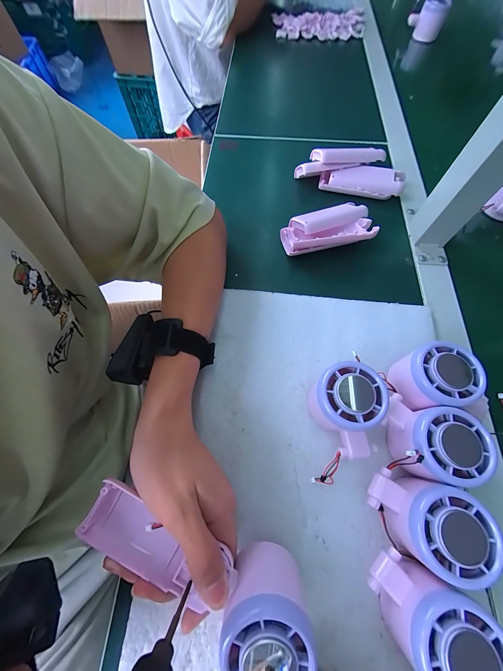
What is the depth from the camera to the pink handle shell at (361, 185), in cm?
36.3
